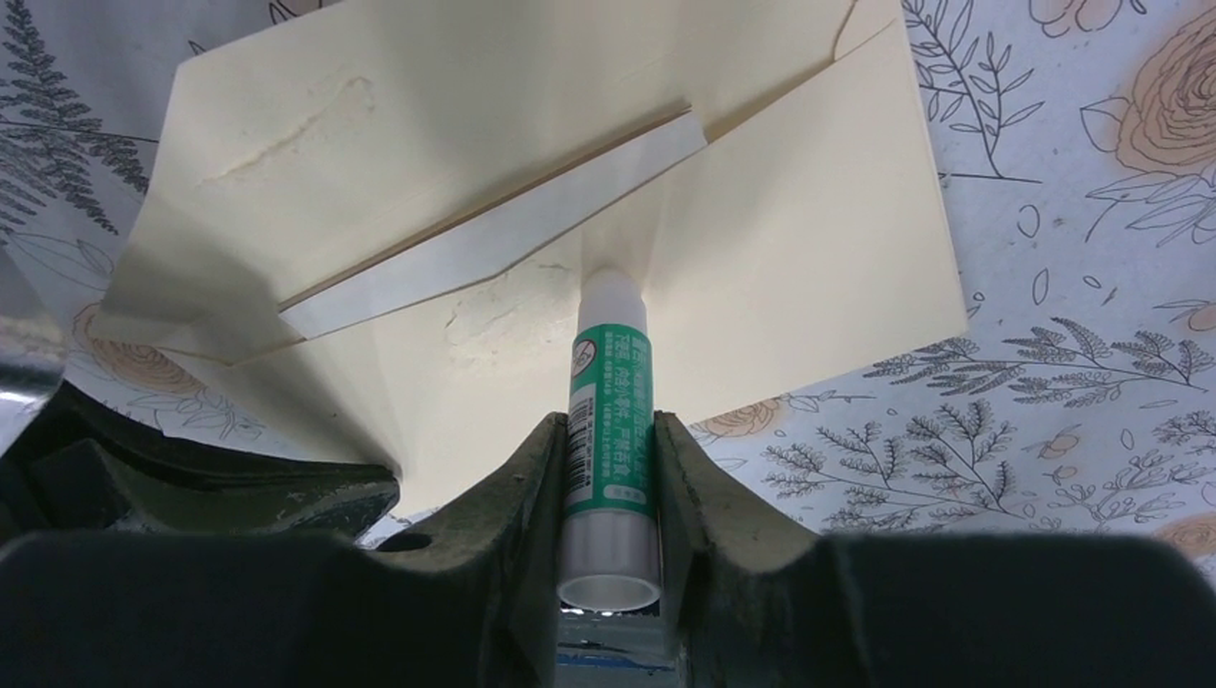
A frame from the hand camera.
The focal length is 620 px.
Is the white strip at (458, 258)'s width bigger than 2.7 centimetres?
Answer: No.
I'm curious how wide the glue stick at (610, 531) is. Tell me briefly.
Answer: 1.7 centimetres
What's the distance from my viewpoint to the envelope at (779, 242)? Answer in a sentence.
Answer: It's about 16.3 centimetres away.
